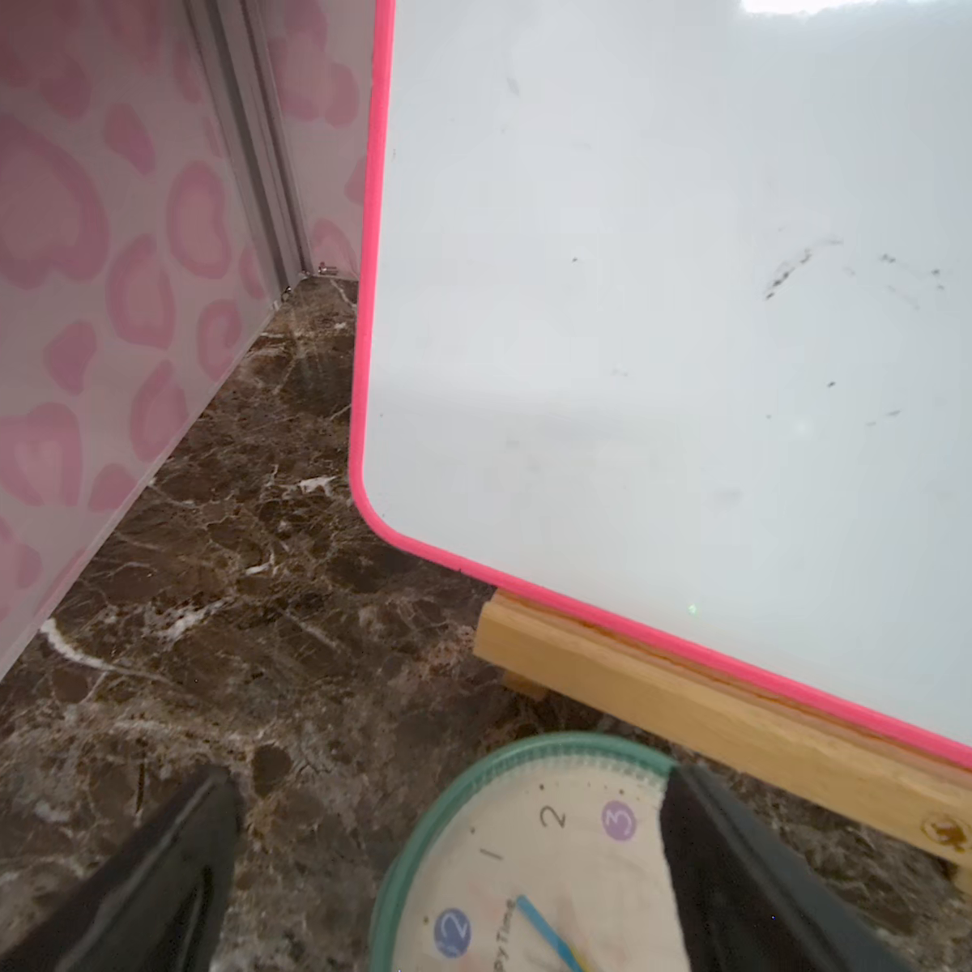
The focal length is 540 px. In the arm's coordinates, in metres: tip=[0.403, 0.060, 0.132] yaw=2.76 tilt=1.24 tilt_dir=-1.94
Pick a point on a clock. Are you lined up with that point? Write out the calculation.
Clock: pixel (530, 891)
Going straight down, the gripper lands at: (464, 892)
Offset right in the picture ≈ 0.019 m
Offset up in the picture ≈ 0.000 m
Picture right, in the arm's axes = (cos(yaw), sin(yaw)) = (cos(2.76), sin(2.76)) = (-0.928, 0.372)
Picture up, in the arm's axes = (-sin(yaw), cos(yaw)) = (-0.372, -0.928)
Move = offset right × picture right + offset up × picture up = 0.019 × (-0.928, 0.372) + 0.000 × (-0.372, -0.928) = (-0.018, 0.007) m
Goal = tip + move = (0.403, 0.060) + (-0.018, 0.007) = (0.385, 0.067) m
Distance to move = √((-0.018)² + 0.007²) = 0.019 m
Lined up (within 0.02 m)? 0.019 < 0.02, so yes
